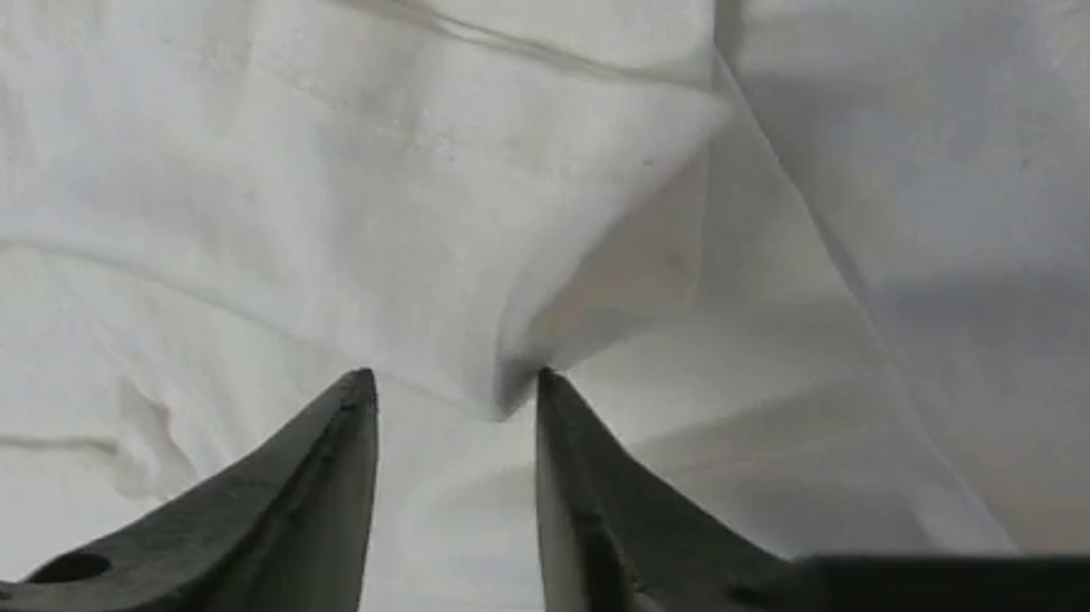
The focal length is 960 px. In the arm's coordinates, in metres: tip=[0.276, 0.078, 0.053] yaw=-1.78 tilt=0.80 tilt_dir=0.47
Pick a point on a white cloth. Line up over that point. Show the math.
White cloth: pixel (957, 341)
Spot straight below the gripper: (534, 350)
Gap right in the picture ≈ 0.065 m
Gap up in the picture ≈ 0.009 m
Picture right, in the arm's axes = (cos(yaw), sin(yaw)) = (cos(-1.78), sin(-1.78)) = (-0.208, -0.978)
Picture up, in the arm's axes = (-sin(yaw), cos(yaw)) = (0.978, -0.208)
Move = gap right × picture right + gap up × picture up = 0.065 × (-0.208, -0.978) + 0.009 × (0.978, -0.208) = (-0.005, -0.065) m
Goal = tip + move = (0.276, 0.078) + (-0.005, -0.065) = (0.271, 0.013) m
Length of the move = √((-0.005)² + (-0.065)²) = 0.065 m
Lined up before the move (within 0.02 m)? 0.065 ≥ 0.02, so no
